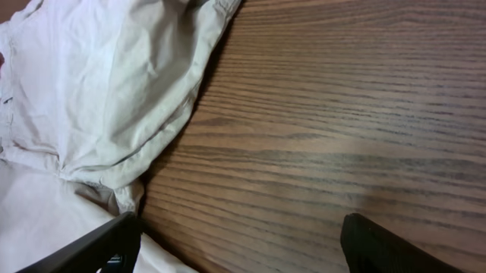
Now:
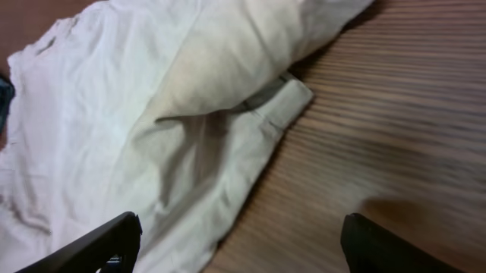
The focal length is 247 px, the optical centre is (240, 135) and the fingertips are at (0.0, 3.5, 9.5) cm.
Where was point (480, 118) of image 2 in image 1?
out of view
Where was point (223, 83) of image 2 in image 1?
out of view
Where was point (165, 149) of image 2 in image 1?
[152, 18]
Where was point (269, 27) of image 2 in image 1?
out of view
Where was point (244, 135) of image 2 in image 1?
[206, 22]
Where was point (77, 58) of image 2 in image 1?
[69, 6]
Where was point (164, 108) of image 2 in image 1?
out of view
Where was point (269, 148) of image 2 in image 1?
[222, 23]
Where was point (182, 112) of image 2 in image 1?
out of view
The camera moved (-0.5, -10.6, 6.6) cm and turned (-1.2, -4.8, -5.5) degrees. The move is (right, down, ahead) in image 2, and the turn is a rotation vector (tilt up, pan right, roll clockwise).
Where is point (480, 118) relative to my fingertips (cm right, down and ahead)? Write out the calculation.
Match in image 1: out of view, so can't triangulate
Estimated depth ≈ 10.5 cm
Right of the camera = (x − centre x) × depth ÷ focal length = (480 − 240) × 10.5 ÷ 247 = 10.2 cm
Down from the camera = (y − centre y) × depth ÷ focal length = (118 − 135) × 10.5 ÷ 247 = -0.7 cm
Offset = (right, down, depth) − fingertips = (10.2, -0.7, 10.5) − (0.0, 3.5, 9.5) = (10.2, -4.2, 1.0) cm
Between the fingers? no
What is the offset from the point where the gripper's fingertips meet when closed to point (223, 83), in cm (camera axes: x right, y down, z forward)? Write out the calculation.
Match in image 1: out of view, so can't triangulate
Estimated depth ≈ 11.4 cm
Right of the camera = (x − centre x) × depth ÷ focal length = (223 − 240) × 11.4 ÷ 247 = -0.8 cm
Down from the camera = (y − centre y) × depth ÷ focal length = (83 − 135) × 11.4 ÷ 247 = -2.4 cm
Offset = (right, down, depth) − fingertips = (-0.8, -2.4, 11.4) − (0.0, 3.5, 9.5) = (-0.8, -5.9, 1.9) cm
Between the fingers? no
